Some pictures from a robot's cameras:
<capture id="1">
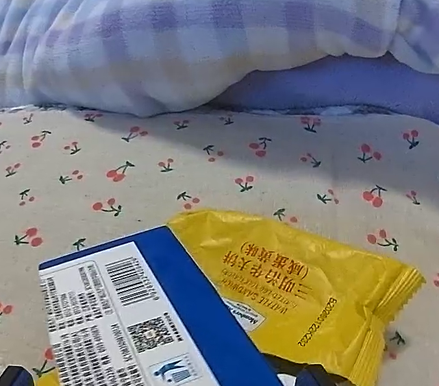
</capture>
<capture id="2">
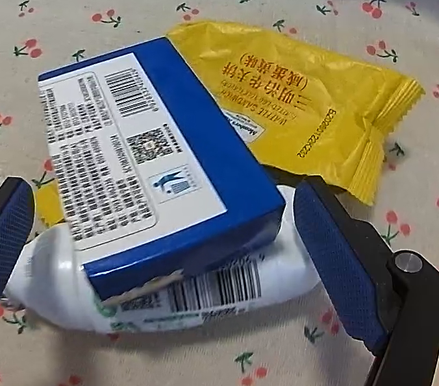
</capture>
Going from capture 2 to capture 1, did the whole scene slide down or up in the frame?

Down

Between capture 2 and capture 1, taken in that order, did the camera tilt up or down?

Up

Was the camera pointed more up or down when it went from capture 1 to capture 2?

Down

